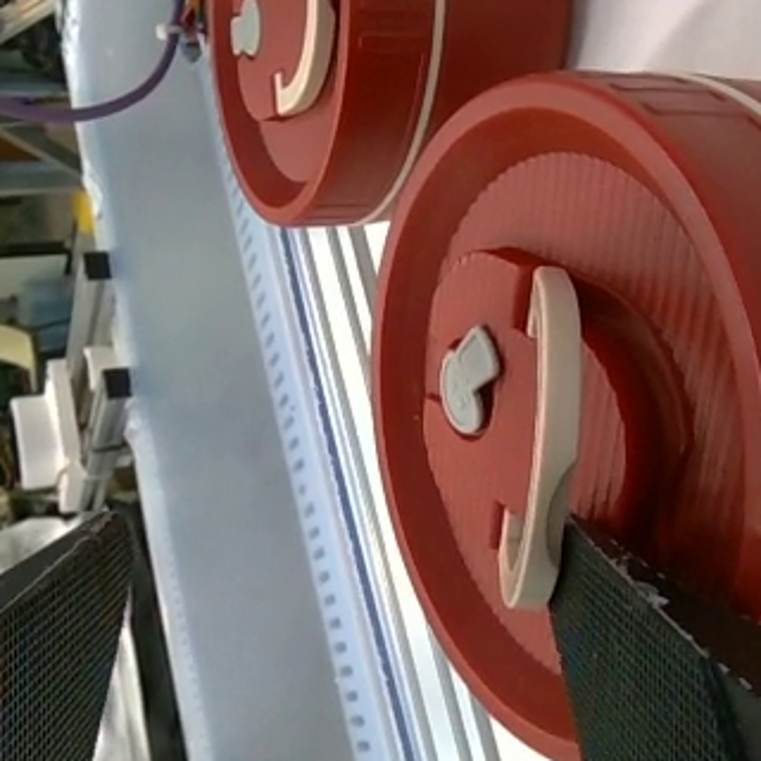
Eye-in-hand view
> What's the lateral misalignment of the red lid at column 750, row 379 relative to the jaws in cm?
right: 5.0cm
> How far does the white handle at column 529, row 541 sit to either side of the jaws in cm?
right: 2.9cm
> What's the camera's distance to the red lid at column 750, row 379 in cm?
10.8cm
